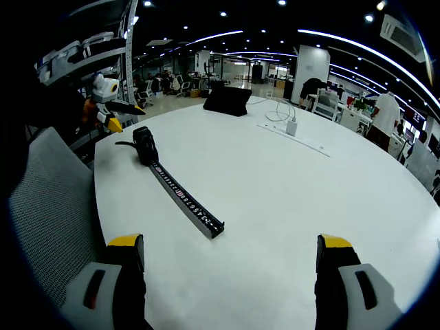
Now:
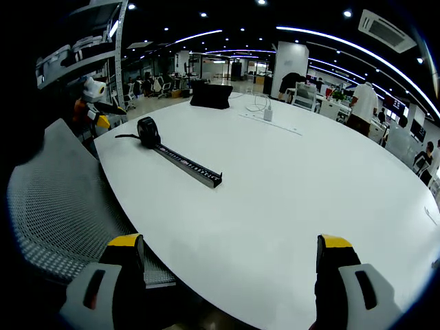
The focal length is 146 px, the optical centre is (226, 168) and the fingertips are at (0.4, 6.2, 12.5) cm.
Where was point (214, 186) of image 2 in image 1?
[213, 237]
